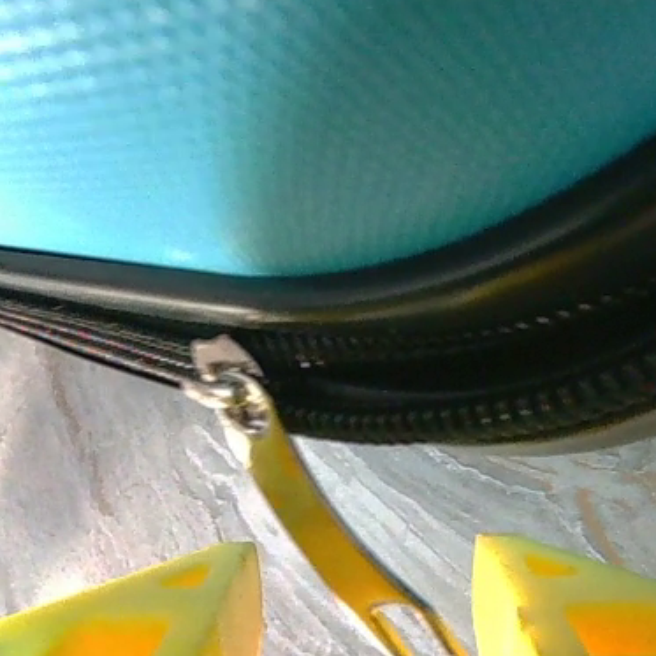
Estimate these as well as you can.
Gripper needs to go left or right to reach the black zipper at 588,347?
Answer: right
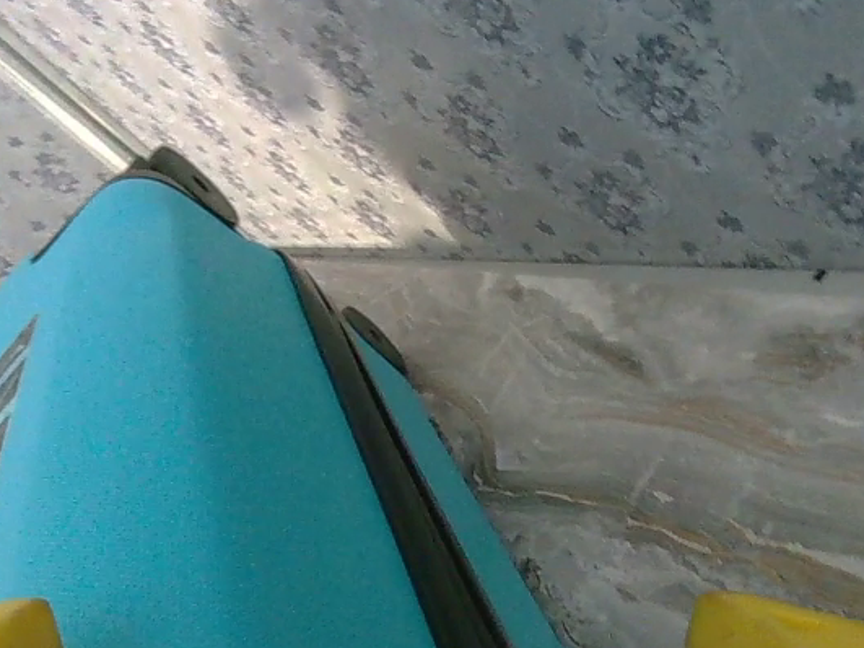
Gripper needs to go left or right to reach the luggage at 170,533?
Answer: left
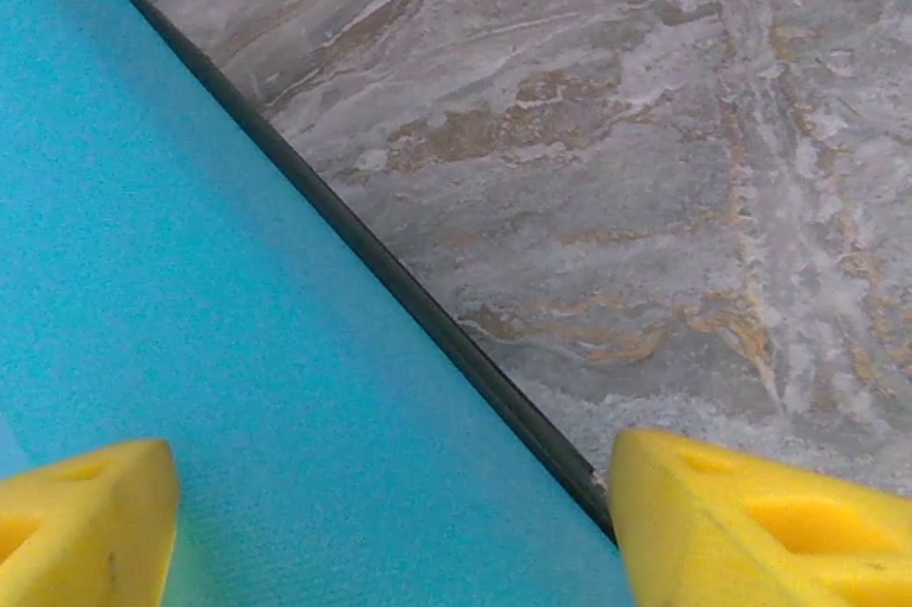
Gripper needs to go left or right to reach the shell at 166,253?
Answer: left
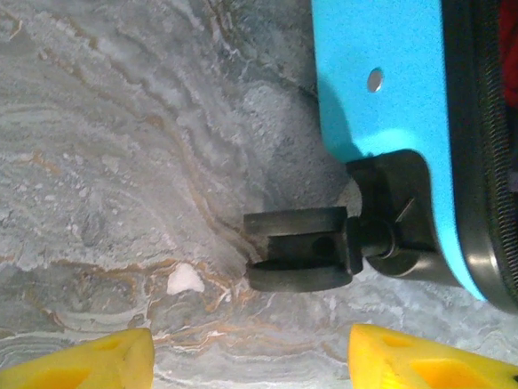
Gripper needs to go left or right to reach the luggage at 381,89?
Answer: right
